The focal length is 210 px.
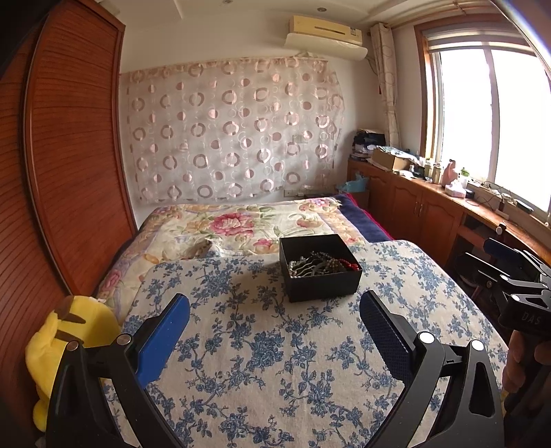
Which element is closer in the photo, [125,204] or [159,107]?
[125,204]

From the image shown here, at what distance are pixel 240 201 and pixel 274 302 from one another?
197.7cm

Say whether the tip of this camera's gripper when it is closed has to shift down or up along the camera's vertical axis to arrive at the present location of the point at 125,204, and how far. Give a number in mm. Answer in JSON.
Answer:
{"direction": "up", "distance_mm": 221}

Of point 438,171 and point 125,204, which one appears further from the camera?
point 438,171

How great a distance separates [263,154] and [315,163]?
0.560 meters

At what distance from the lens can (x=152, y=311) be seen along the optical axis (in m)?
0.320

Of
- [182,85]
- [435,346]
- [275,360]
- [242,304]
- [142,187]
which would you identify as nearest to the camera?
[435,346]

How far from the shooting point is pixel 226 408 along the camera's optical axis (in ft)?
0.617

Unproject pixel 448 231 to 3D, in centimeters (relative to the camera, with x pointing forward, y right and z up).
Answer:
(108.1, 116.8, 2.1)

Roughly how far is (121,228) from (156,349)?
4.223ft

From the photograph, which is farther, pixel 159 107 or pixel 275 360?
pixel 159 107

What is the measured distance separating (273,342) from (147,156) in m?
2.213

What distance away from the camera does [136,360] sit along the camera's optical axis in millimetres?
56

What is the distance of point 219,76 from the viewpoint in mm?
1585

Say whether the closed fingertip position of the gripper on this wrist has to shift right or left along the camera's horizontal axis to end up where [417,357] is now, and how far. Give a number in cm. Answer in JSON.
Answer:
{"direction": "right", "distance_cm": 5.3}

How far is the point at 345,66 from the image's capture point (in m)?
1.716

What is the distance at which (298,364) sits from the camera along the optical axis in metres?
0.248

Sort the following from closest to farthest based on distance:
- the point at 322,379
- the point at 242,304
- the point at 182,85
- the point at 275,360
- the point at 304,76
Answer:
the point at 322,379 < the point at 275,360 < the point at 242,304 < the point at 182,85 < the point at 304,76

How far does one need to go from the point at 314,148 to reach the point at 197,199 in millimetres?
1356

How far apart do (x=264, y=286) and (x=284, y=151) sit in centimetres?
195.1

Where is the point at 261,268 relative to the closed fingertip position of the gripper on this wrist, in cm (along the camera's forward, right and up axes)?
(30.5, -2.9, -3.6)

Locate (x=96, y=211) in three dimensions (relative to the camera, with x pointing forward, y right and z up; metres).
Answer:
(0.771, -0.885, 0.115)

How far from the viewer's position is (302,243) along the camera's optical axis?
0.439 m

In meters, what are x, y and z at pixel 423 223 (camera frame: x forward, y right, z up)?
(1.318, 1.114, 0.081)

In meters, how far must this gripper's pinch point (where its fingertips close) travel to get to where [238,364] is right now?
0.191

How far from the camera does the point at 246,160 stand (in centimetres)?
205.0

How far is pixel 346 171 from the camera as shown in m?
2.294
